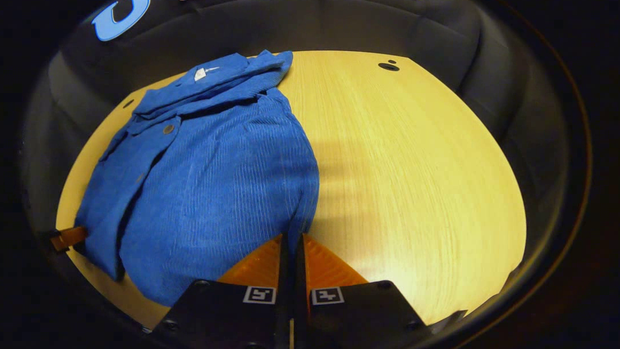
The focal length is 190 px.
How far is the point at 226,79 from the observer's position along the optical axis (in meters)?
0.238

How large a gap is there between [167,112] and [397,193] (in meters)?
0.365

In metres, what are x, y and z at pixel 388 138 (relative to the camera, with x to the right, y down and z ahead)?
(0.096, -0.048, 0.206)

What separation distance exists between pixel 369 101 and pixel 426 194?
7.13 inches

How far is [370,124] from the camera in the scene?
8.75 inches

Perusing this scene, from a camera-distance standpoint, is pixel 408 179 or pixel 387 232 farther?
pixel 408 179

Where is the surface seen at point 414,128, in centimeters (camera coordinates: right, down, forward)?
(14.8, -6.9, 21.8)

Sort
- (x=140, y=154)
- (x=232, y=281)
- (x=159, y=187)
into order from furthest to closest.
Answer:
(x=140, y=154) → (x=159, y=187) → (x=232, y=281)

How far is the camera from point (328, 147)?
200mm

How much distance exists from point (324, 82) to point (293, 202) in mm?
259

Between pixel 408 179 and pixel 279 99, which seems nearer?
pixel 408 179

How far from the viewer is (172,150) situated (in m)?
0.187

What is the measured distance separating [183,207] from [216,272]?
0.081 metres

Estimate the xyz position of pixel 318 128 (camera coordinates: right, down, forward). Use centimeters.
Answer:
(1.1, -6.4, 22.0)

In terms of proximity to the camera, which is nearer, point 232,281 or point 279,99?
point 232,281

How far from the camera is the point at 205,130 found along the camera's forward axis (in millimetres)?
207

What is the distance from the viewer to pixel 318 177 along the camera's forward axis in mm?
170

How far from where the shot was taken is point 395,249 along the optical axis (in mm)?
133

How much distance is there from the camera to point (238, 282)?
7.7 cm

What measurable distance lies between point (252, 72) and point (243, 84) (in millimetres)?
29

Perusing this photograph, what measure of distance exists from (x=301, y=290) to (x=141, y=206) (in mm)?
206

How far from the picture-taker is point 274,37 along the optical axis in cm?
37.1

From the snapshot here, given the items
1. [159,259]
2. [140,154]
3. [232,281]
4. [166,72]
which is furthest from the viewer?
[166,72]
